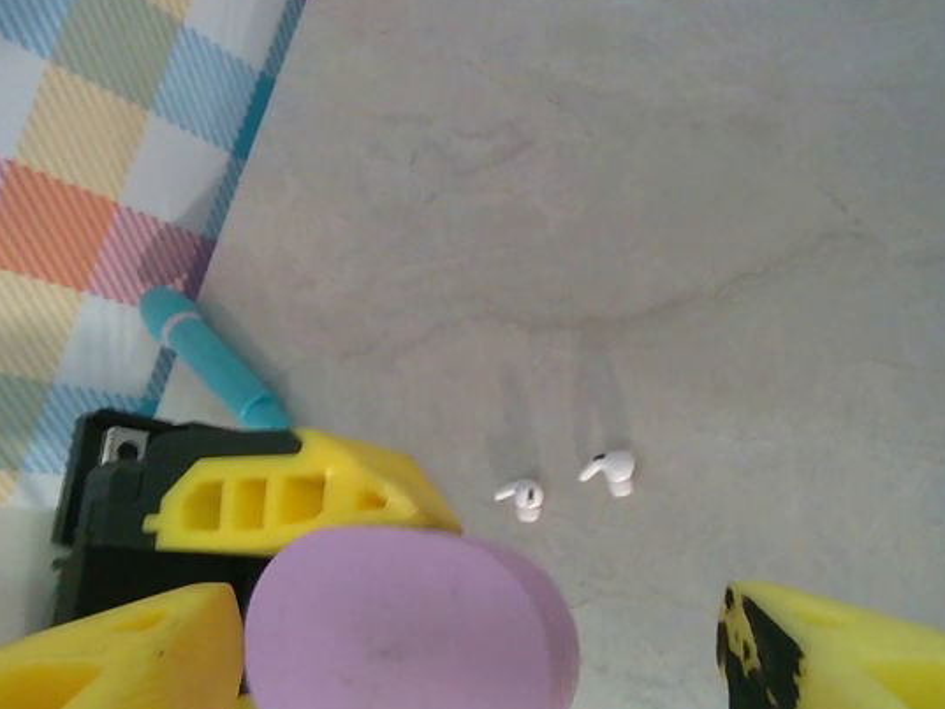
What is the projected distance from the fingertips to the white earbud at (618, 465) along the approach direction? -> I'd say 21.6 cm.
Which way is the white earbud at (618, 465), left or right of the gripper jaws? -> Right for the white earbud at (618, 465).
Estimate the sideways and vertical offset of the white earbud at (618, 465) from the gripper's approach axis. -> You'd move 7.2 cm to the right and 12.7 cm down.
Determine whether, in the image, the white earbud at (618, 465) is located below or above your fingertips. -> The white earbud at (618, 465) appears above the fingertips in the image.
